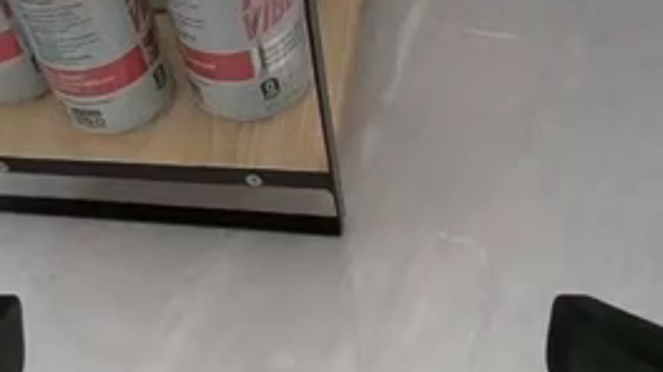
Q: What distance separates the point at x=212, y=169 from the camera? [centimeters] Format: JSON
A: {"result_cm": 36.2}
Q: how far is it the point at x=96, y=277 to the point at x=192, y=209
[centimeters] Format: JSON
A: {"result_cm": 5.7}
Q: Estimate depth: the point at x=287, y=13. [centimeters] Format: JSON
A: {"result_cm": 33.1}
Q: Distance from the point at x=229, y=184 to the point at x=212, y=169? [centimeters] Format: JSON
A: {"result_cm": 1.3}
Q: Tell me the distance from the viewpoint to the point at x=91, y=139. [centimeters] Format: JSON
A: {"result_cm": 37.2}
